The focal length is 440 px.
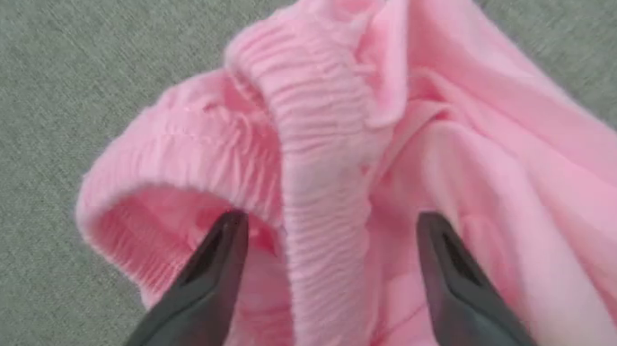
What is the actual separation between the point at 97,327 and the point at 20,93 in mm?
98

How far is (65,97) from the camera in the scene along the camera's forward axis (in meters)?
0.178

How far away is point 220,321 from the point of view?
0.277 feet

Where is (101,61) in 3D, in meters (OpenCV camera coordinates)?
(-0.081, -0.043, 0.176)

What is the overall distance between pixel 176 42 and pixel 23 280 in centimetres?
11.0

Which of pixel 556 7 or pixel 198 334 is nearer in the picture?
pixel 198 334

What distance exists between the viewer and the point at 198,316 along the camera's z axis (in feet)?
0.256

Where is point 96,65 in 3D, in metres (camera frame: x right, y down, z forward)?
(-0.082, -0.042, 0.176)

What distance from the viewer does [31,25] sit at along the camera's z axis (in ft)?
0.604

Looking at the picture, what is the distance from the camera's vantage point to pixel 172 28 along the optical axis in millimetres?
173

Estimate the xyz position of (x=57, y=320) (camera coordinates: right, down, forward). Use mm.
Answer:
(-95, 56, 173)

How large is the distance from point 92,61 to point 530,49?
6.54 inches

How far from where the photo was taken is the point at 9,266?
0.588 ft

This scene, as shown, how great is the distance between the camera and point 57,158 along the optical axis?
6.94 inches

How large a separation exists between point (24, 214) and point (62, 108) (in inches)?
1.75

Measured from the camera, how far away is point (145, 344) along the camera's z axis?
7.2 centimetres

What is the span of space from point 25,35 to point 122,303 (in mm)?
116

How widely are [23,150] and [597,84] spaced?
21.8 centimetres

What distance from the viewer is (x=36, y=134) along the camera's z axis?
0.179 meters
